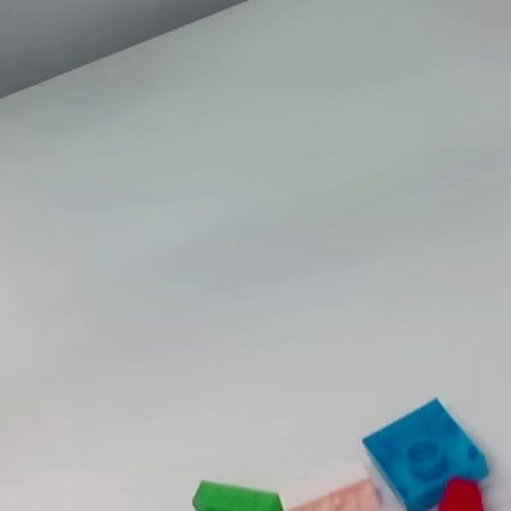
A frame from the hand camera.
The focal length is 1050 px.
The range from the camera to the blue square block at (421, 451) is 36.5 centimeters.
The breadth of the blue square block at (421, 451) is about 3.2 centimeters.
